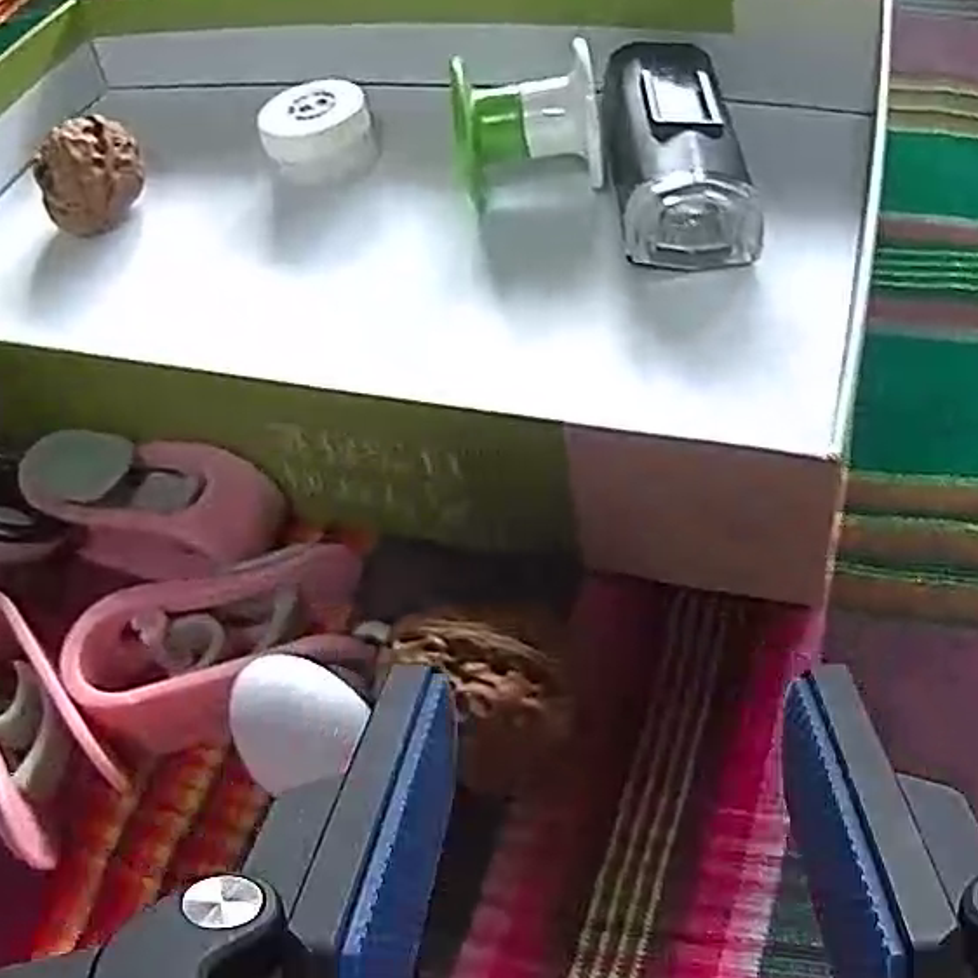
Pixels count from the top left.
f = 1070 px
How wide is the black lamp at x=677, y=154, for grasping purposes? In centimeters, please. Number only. 2.9
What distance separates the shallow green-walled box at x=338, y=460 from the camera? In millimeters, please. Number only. 164
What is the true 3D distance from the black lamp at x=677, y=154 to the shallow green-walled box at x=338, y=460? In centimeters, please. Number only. 9.5
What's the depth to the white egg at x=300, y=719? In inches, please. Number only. 5.3
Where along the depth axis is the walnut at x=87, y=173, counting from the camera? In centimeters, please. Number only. 23.3
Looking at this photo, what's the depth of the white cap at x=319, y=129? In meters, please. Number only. 0.236
